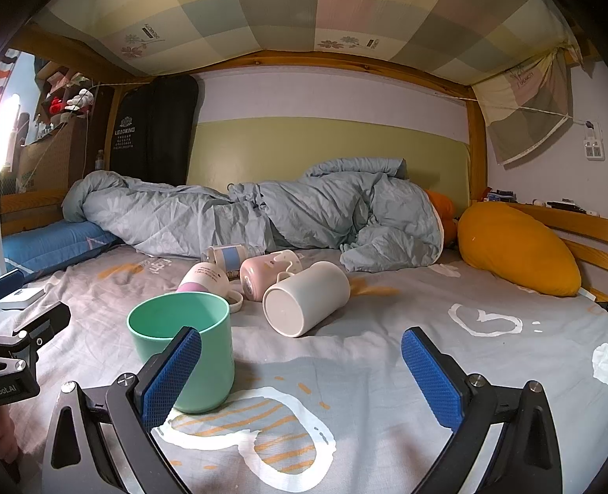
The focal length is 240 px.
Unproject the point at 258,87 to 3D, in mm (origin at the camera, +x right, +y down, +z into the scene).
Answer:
(-213, -766, 961)

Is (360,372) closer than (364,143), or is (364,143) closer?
(360,372)

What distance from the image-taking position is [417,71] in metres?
0.88

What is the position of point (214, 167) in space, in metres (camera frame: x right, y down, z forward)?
(-0.414, -0.376, 1.032)

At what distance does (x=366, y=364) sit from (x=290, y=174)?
938 mm

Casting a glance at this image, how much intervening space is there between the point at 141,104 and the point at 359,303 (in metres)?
1.32

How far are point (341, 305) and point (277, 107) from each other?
0.99m

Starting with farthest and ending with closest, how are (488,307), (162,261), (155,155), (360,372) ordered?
(155,155)
(162,261)
(488,307)
(360,372)

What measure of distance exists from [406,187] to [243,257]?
25.15 inches

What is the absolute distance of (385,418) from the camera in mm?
157

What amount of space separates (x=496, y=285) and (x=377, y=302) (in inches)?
14.53

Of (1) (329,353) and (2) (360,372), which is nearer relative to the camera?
(2) (360,372)

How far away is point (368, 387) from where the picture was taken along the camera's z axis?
199 mm

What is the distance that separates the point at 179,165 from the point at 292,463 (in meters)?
1.19

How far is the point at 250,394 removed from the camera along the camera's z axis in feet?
0.62

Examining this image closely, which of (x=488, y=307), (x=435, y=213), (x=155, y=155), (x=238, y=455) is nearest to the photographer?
(x=238, y=455)

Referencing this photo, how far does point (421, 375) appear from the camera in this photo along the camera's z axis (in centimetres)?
8.3

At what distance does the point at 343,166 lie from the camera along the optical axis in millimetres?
894

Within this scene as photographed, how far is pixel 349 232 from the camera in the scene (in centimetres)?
82.1

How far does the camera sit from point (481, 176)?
3.287ft

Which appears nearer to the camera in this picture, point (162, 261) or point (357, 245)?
point (162, 261)

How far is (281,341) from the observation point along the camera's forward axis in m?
0.28

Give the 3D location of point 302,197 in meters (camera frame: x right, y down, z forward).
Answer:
(-0.005, -0.155, 0.749)
